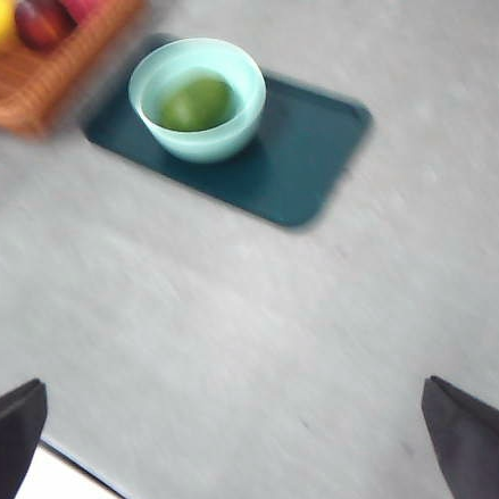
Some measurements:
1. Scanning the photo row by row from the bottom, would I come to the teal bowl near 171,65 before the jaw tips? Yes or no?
No.
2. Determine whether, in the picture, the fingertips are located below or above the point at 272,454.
In the picture, the fingertips are above the point at 272,454.
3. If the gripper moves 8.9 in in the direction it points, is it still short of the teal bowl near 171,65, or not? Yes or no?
Yes.
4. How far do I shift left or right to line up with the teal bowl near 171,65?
Close to 61 mm left.
